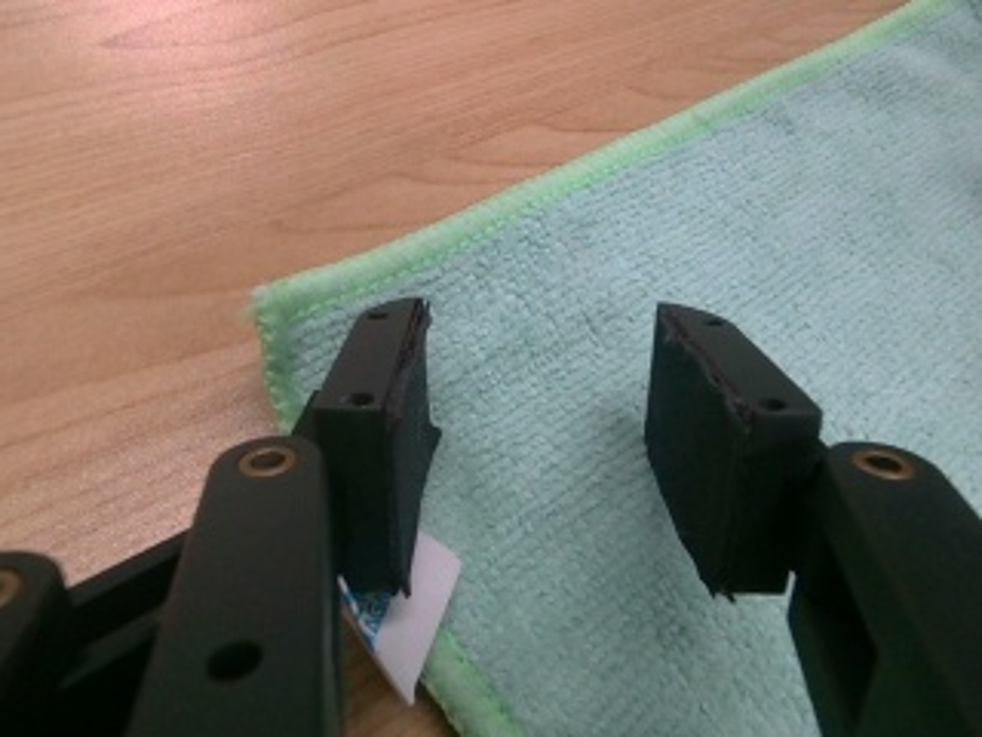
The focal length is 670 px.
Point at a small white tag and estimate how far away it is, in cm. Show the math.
Pixel: (406, 612)
Opposite edges: (366, 648), (449, 595)
Span in pixels = √((449 - 366)² + (648 - 595)²) = 98 px
True span ≈ 1.2 cm
Distance from the camera = focal length × true span / span in pixels = 670 × 1.2 / 98 = 8.2 cm
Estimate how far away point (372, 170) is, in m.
0.13
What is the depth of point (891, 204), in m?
0.16
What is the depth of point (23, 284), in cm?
10.7
